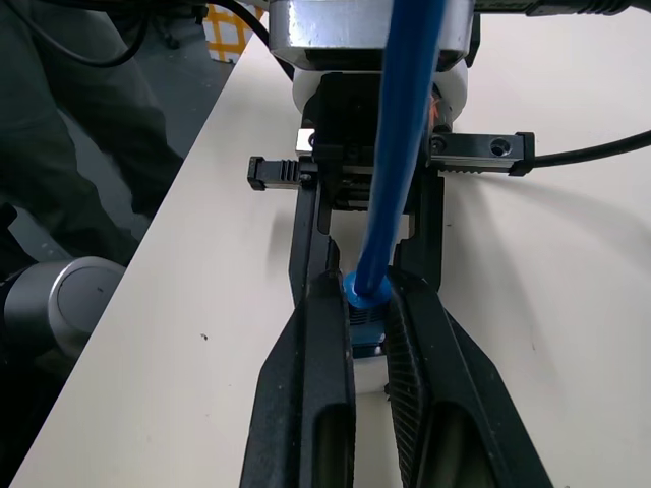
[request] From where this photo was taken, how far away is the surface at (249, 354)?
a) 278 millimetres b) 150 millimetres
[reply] b) 150 millimetres
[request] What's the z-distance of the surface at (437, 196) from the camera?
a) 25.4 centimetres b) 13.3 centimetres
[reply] b) 13.3 centimetres
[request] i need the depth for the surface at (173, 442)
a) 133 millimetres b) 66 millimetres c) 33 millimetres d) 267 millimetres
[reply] a) 133 millimetres
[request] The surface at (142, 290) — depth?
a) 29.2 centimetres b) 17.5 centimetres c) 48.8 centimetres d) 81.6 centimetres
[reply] b) 17.5 centimetres
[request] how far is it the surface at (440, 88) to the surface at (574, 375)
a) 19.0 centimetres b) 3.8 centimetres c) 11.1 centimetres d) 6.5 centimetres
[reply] c) 11.1 centimetres
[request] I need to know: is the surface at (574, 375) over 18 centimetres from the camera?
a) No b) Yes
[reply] a) No
